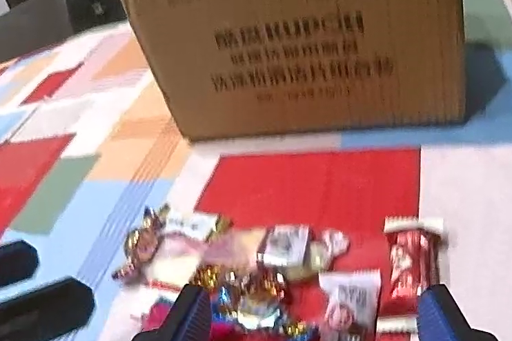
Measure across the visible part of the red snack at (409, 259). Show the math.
Actual size ≈ 2.5 cm
Edges: (390, 259), (438, 261)
Size in pixels = √((438 − 390)² + (261 − 259)²) = 48 px
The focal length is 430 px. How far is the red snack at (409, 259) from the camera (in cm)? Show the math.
Depth = focal length × actual size / size in pixels = 430 × 2.5 / 48 = 22.4 cm
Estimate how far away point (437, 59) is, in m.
0.259
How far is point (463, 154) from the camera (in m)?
0.278
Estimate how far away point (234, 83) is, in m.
0.302
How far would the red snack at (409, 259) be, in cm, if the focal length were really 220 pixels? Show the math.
Depth = focal length × actual size / size in pixels = 220 × 2.5 / 48 = 11.5 cm
